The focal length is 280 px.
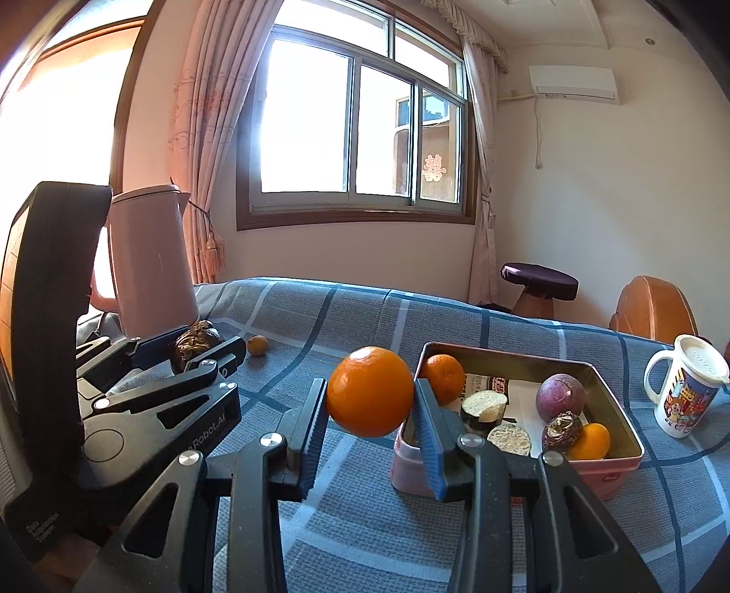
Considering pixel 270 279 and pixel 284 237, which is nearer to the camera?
pixel 270 279

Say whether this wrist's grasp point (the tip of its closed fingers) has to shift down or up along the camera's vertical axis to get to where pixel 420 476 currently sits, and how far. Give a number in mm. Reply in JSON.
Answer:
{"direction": "down", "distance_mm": 66}

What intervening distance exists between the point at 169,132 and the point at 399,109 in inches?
54.28

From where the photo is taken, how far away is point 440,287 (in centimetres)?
207.2

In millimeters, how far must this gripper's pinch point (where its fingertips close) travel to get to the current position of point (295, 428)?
52

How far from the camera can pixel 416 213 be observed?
1669mm

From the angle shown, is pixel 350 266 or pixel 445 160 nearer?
pixel 350 266

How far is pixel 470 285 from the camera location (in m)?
2.332

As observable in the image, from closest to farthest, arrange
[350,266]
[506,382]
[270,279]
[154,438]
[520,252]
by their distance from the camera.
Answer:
1. [154,438]
2. [506,382]
3. [270,279]
4. [350,266]
5. [520,252]

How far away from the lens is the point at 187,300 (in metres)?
0.360

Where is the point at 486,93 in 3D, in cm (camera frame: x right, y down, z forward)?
(94.1, -175.6, 156.4)

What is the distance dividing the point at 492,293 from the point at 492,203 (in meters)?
0.799

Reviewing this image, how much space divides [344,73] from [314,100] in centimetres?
28.7

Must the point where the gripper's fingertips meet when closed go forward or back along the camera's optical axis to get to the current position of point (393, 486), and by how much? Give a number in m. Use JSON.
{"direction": "forward", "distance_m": 0.044}

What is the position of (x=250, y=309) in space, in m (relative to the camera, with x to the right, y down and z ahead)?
(-0.174, -0.006, 0.391)

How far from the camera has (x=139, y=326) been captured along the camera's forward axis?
11.92 inches

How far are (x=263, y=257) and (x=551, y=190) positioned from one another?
2.226 meters

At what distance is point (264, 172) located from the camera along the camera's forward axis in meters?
1.097

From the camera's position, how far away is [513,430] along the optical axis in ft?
0.565

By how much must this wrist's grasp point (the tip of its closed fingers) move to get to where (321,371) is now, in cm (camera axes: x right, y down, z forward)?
(-5.2, 2.7, 17.5)

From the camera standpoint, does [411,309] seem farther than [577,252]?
No

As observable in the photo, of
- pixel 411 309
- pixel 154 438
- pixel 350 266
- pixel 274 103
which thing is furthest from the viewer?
pixel 350 266

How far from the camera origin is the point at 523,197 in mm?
2009

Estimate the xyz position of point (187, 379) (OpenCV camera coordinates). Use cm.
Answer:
(-8.1, 2.9, 10.5)

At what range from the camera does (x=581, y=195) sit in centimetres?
160.8

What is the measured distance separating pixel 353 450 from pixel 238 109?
44.52 inches

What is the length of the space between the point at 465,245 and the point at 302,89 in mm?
1661
